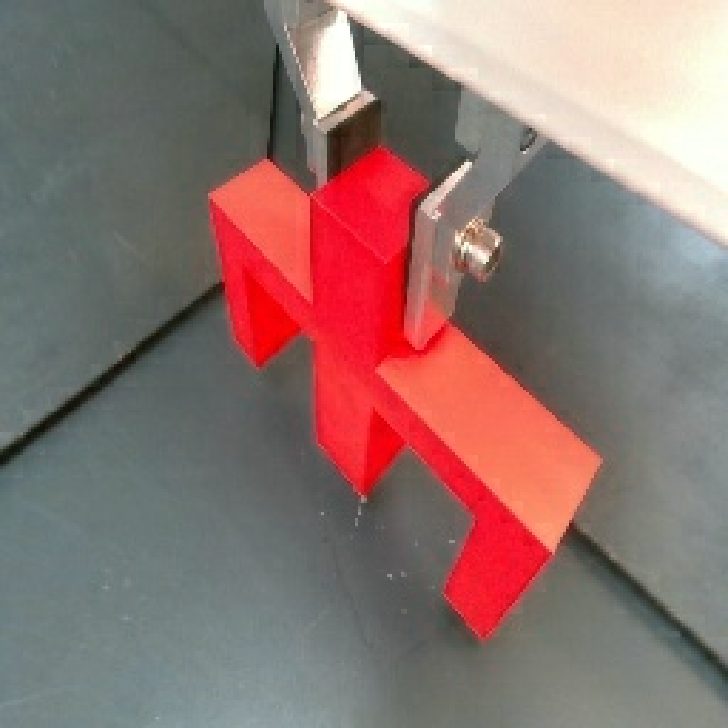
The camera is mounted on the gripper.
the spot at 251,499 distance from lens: 9 in
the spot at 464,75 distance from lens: 3 in
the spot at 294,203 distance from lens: 7 in
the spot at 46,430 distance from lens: 9 in
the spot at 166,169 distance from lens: 10 in
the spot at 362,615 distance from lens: 7 in
